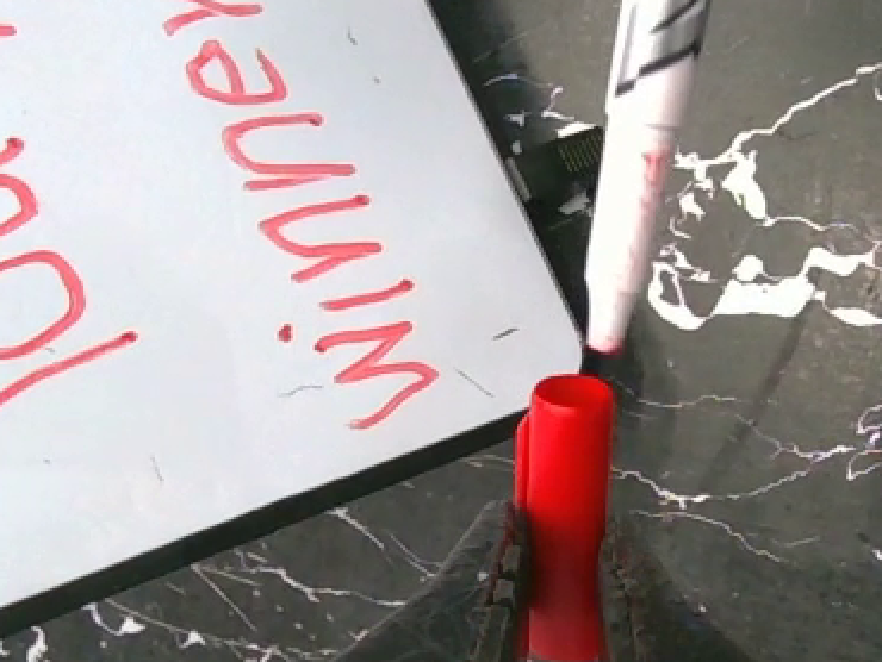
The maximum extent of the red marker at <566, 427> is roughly 38 millimetres.
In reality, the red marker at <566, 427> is 10 millimetres wide.
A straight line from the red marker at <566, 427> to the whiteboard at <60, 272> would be 156 millimetres long.
